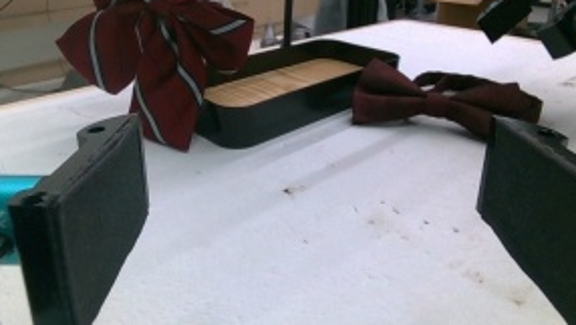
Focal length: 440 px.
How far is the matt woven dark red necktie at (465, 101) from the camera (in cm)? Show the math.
True size ≈ 13.5 cm
Opposite edges: (356, 91), (540, 109)
Size in the image = √((540 - 356)² + (109 - 91)²) = 185 px
Depth = focal length · true size / size in the image = 440 · 13.5 / 185 = 32.1 cm
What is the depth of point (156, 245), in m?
0.21
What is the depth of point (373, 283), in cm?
18.3
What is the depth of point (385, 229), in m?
0.22
